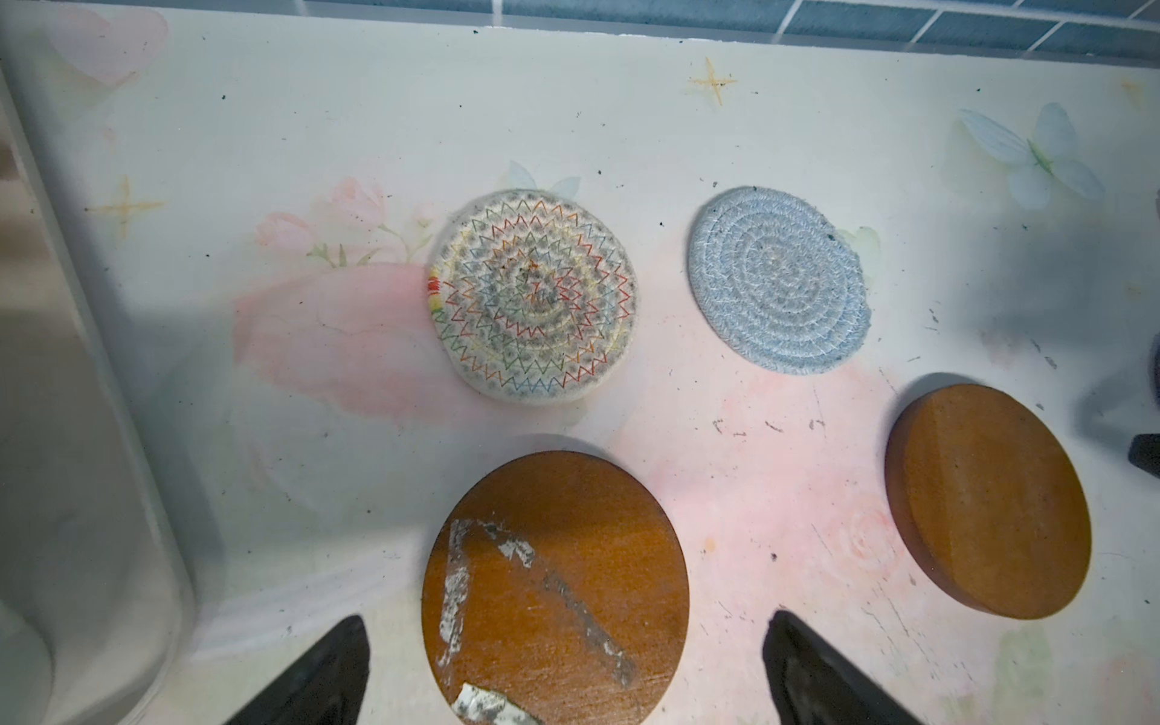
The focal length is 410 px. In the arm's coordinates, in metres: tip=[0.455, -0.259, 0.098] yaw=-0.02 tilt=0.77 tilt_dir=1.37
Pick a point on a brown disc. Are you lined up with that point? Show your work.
Brown disc: pixel (556, 589)
Going straight down, the gripper lands at: (530, 582)
Offset right in the image ≈ 0.011 m
Offset up in the image ≈ -0.003 m
Image right, in the arm's axes = (cos(yaw), sin(yaw)) = (cos(-0.02), sin(-0.02)) = (1.000, -0.020)
Image up, in the arm's axes = (-sin(yaw), cos(yaw)) = (0.020, 1.000)
Move = offset right · image right + offset up · image up = 0.011 · (1.000, -0.020) + (-0.003) · (0.020, 1.000) = (0.011, -0.003) m
Goal = tip + move = (0.455, -0.259) + (0.011, -0.003) = (0.466, -0.262) m
Length of the move = √(0.011² + (-0.003)²) = 0.011 m
Lined up (within 0.02 m)? 0.011 < 0.02, so yes
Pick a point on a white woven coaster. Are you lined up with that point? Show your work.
White woven coaster: pixel (533, 295)
Going straight down, the gripper lands at: (530, 582)
Offset right in the image ≈ -0.001 m
Offset up in the image ≈ 0.123 m
Image right, in the arm's axes = (cos(yaw), sin(yaw)) = (cos(-0.02), sin(-0.02)) = (1.000, -0.020)
Image up, in the arm's axes = (-sin(yaw), cos(yaw)) = (0.020, 1.000)
Move = offset right · image right + offset up · image up = -0.001 · (1.000, -0.020) + 0.123 · (0.020, 1.000) = (0.001, 0.123) m
Goal = tip + move = (0.455, -0.259) + (0.001, 0.123) = (0.456, -0.136) m
Length of the move = √(0.001² + 0.123²) = 0.123 m
Lined up (within 0.02 m)? 0.123 ≥ 0.02, so no
